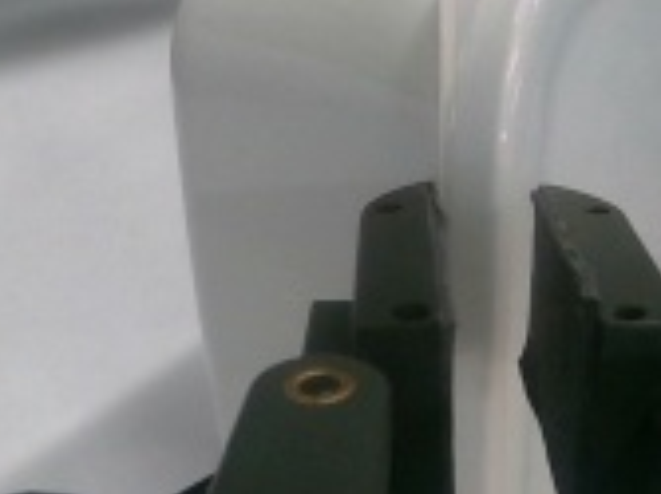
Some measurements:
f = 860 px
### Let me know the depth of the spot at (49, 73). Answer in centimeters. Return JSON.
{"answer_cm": 26.2}

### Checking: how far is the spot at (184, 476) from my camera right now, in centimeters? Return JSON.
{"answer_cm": 21.4}

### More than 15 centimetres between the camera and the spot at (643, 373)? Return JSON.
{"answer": false}

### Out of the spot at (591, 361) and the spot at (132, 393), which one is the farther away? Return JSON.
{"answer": "spot at (132, 393)"}

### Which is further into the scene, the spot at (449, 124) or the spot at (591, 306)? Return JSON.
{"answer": "spot at (449, 124)"}

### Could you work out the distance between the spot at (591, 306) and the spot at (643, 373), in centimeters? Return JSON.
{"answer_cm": 0.8}

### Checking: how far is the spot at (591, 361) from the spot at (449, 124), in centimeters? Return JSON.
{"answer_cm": 4.7}

